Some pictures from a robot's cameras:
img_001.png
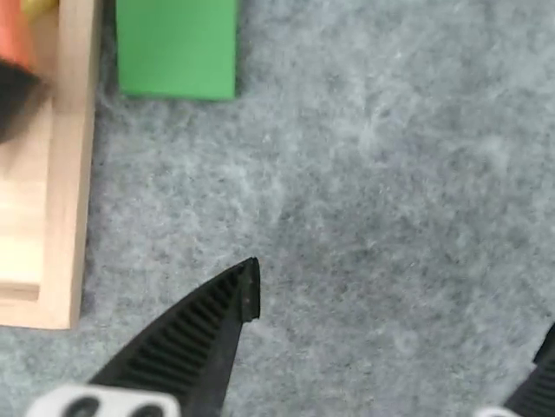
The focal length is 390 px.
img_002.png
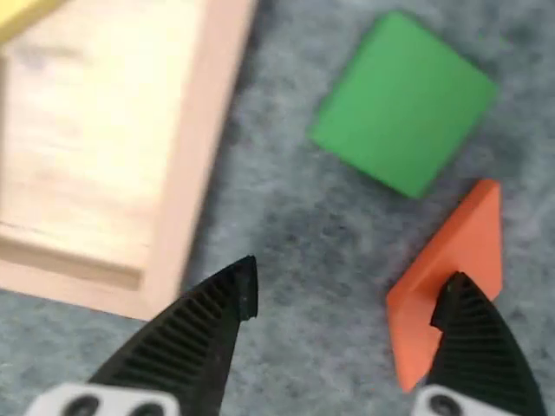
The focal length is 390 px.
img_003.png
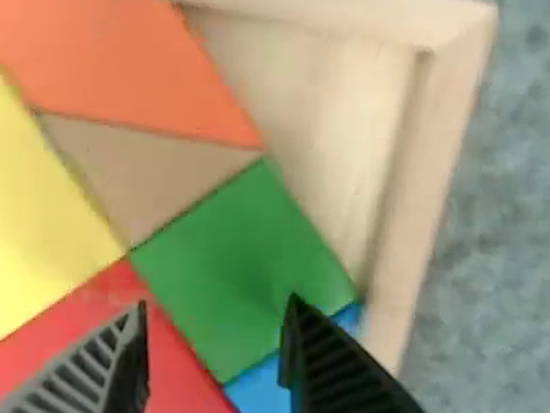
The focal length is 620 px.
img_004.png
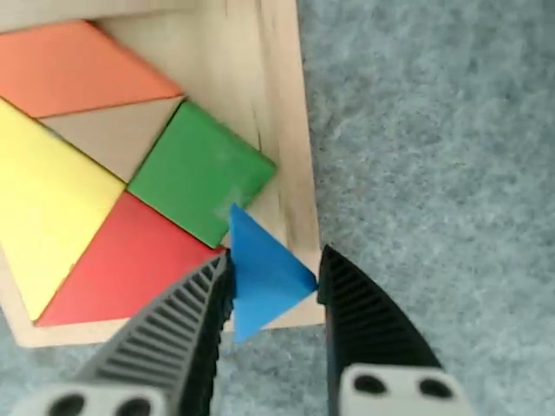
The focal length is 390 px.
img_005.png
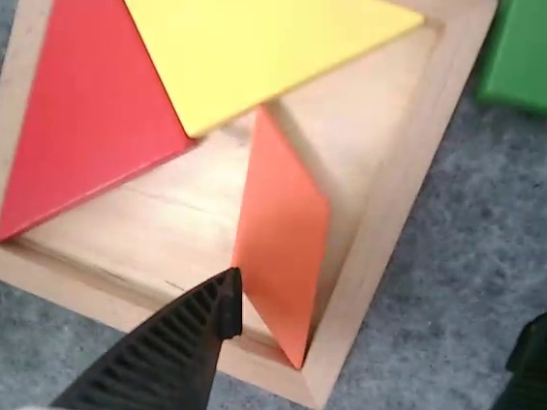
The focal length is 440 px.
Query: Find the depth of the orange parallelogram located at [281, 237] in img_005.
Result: 5.1 in
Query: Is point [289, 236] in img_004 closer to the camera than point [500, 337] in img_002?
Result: no
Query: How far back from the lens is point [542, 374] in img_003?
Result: 5.3 in
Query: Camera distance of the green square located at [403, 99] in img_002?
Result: 4.0 in
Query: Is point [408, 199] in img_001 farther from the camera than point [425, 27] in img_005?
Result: yes
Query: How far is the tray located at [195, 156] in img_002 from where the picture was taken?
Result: 4.4 in
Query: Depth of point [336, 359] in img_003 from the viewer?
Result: 4.2 in
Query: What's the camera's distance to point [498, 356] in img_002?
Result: 3.4 in
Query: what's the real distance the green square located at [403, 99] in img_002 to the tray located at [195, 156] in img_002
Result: 2.3 in
